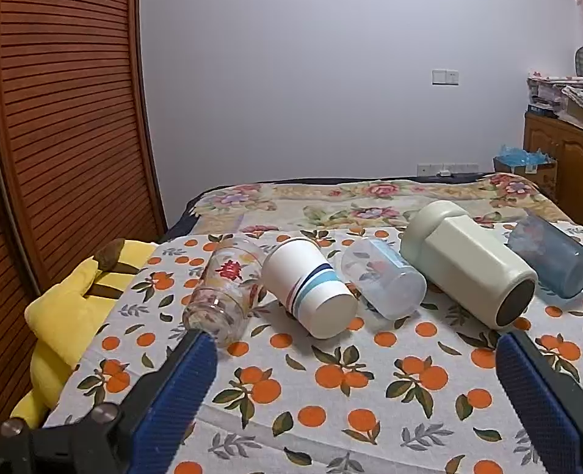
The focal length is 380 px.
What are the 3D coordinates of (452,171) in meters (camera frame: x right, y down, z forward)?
(1.050, -0.432, 2.279)

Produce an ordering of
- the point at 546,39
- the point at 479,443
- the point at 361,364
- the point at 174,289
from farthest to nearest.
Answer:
1. the point at 546,39
2. the point at 174,289
3. the point at 361,364
4. the point at 479,443

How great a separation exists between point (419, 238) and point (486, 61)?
220.3 centimetres

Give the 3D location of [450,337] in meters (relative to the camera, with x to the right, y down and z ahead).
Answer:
(0.145, 0.095, 0.318)

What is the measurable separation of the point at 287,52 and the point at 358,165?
2.727 ft

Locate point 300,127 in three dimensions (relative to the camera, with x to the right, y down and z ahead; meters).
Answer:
(0.044, -0.662, 2.214)

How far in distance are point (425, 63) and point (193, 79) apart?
142.2 centimetres

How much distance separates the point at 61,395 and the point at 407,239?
0.385m

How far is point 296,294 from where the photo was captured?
1.095 ft

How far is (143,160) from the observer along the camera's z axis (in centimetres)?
129.0

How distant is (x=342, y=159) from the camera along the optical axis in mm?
2286

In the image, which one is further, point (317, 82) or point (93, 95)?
point (317, 82)

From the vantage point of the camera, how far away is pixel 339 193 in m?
1.473

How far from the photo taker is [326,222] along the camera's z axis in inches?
48.68

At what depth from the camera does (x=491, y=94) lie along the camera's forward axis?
6.666 feet

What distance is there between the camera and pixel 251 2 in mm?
1897

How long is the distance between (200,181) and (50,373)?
79.17 inches

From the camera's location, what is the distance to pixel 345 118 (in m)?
2.180

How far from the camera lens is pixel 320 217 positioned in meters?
1.263

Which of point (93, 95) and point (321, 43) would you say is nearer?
point (93, 95)

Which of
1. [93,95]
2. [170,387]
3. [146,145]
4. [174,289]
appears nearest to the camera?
[170,387]

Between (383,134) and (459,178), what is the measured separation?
81.6 cm

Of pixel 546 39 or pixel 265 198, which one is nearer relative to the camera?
pixel 265 198
